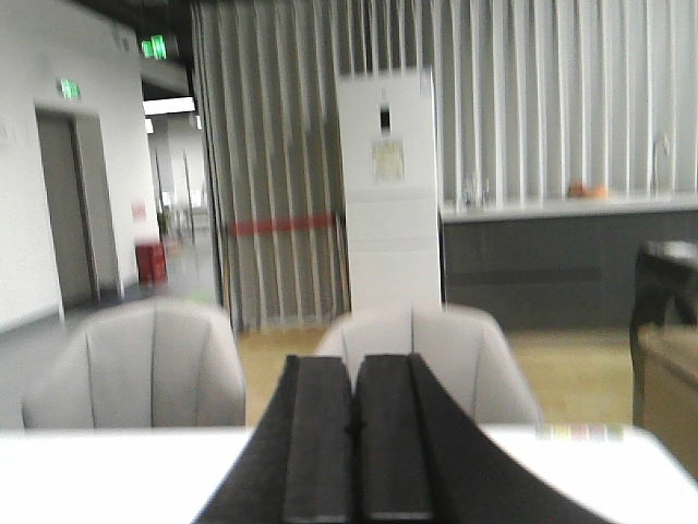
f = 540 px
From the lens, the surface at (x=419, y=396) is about 10.0 centimeters away.
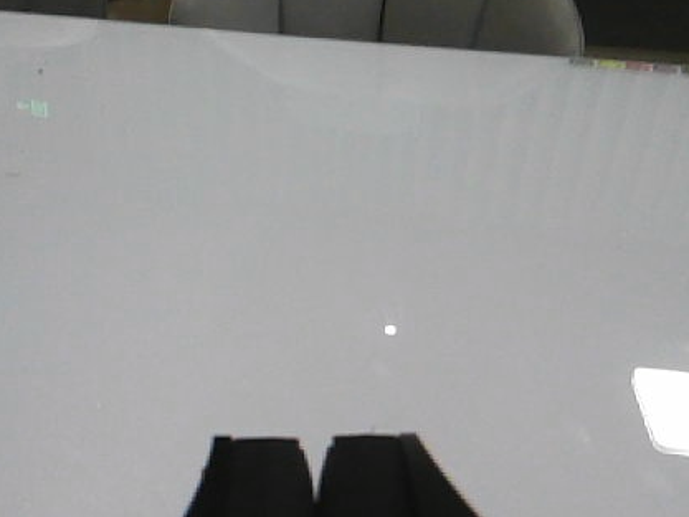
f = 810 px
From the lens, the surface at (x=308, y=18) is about 102.2 centimeters away.
